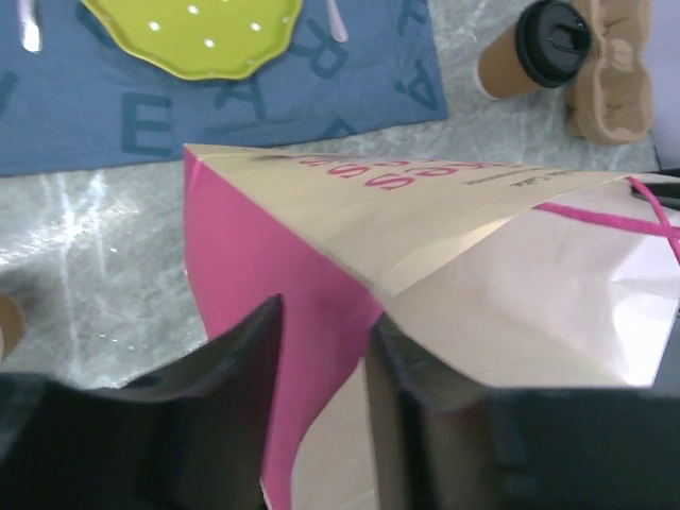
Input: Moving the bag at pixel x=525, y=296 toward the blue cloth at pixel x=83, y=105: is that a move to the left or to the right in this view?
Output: left
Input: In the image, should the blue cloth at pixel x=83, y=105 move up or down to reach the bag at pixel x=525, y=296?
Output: down
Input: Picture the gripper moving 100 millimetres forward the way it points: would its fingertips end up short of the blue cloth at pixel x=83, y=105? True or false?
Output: true
